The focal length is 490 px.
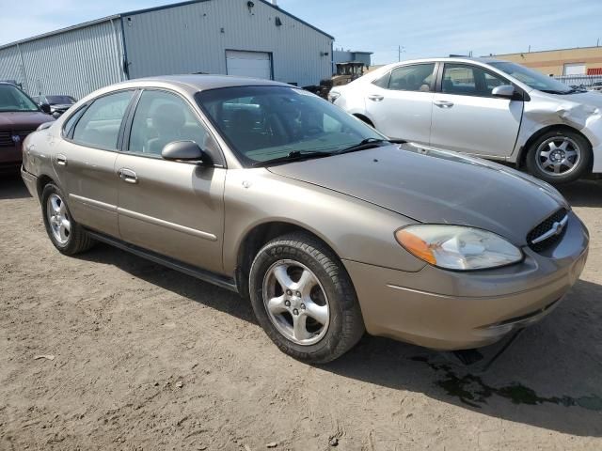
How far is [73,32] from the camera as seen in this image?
77.4 ft

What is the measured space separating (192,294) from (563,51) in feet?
238

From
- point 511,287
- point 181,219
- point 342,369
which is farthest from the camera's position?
point 181,219

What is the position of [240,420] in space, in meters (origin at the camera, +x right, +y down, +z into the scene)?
(-0.29, 0.93, 2.34)

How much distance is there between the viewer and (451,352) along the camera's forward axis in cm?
277

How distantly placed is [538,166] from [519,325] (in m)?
4.21

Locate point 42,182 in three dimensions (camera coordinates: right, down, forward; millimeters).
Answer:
(-2458, -407, 4695)

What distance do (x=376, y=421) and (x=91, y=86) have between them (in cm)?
2449

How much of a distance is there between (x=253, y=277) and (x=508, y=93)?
4.51 meters

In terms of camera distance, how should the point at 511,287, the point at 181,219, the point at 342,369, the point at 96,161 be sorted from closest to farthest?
the point at 511,287 < the point at 342,369 < the point at 181,219 < the point at 96,161

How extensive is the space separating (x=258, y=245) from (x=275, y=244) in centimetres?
29

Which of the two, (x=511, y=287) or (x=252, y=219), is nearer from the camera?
(x=511, y=287)

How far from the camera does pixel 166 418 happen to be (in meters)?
2.37

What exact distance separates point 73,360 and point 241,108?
1.91 metres

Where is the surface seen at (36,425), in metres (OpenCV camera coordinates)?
(-1.27, 0.96, 2.36)

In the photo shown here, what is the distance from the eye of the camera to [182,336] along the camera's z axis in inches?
123

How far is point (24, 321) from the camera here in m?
3.40

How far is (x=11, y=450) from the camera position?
2.20 m

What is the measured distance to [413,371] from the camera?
8.80 feet

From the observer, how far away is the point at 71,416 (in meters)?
2.40

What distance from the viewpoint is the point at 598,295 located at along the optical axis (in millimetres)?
3428

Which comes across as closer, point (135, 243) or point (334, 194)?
point (334, 194)
